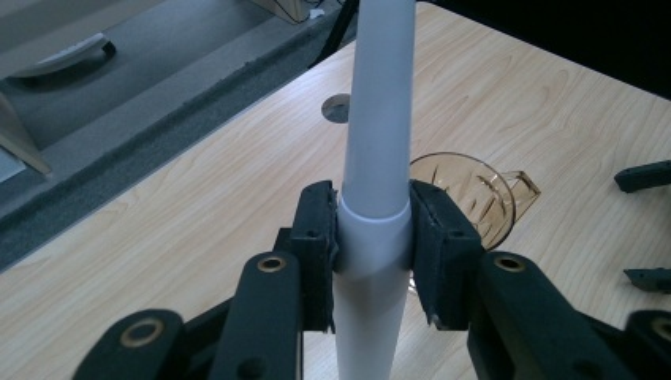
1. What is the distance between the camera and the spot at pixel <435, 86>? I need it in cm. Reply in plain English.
About 42.0 cm.
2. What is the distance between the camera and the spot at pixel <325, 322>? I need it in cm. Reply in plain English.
About 7.9 cm.
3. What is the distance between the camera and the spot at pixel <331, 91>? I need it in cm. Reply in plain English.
About 43.0 cm.
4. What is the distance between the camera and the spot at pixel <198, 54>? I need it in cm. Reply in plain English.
About 151.3 cm.
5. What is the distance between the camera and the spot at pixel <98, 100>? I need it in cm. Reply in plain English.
About 139.5 cm.
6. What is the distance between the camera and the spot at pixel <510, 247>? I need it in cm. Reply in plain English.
About 30.1 cm.
